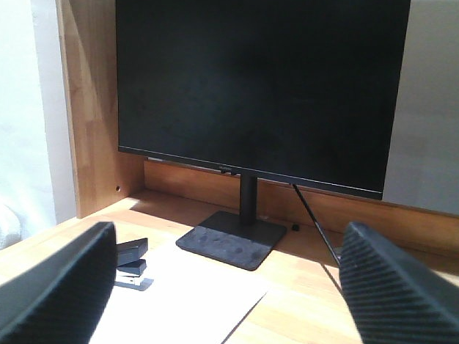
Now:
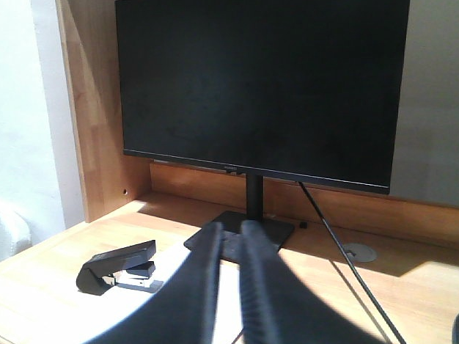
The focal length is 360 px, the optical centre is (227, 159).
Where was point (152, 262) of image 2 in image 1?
[144, 260]
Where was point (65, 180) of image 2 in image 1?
[58, 175]
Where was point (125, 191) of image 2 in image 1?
[118, 188]
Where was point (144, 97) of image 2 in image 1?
[140, 95]
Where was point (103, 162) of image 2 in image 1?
[97, 158]
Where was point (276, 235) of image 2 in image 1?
[268, 237]
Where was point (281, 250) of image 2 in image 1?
[273, 252]
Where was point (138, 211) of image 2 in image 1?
[131, 208]
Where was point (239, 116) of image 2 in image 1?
[236, 117]
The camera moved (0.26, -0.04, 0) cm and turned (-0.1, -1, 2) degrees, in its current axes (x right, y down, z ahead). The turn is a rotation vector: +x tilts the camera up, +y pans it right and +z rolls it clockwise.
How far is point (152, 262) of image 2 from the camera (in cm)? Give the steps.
In image 1: (144, 260)
Lens distortion: small
Corrected for the turn = (144, 260) rotated by (0.1, 1, -2) degrees = (154, 262)
Disparity in x = 154 - 152 = 2 px, too small to triangulate
Depth ≈ 62.9 cm
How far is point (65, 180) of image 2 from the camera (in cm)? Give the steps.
In image 1: (58, 175)
Lens distortion: small
Corrected for the turn = (58, 175) rotated by (0.1, 1, -2) degrees = (66, 180)
Disparity in x = 66 - 65 = 1 px, too small to triangulate
Depth ≈ 84.5 cm
